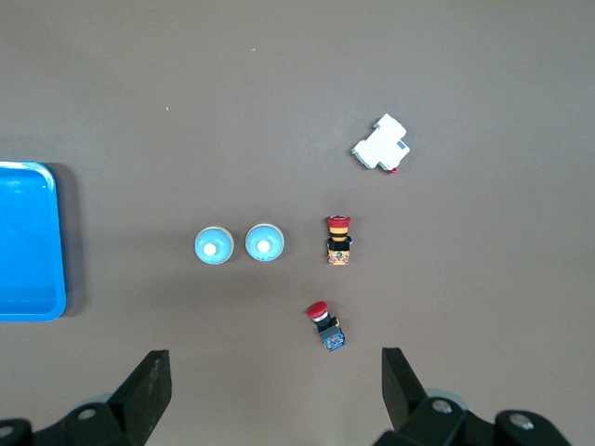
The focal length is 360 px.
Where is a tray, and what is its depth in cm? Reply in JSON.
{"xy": [32, 268], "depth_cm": 61.0}
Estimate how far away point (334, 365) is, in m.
0.638
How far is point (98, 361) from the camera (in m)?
0.637
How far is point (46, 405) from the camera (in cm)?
65.0
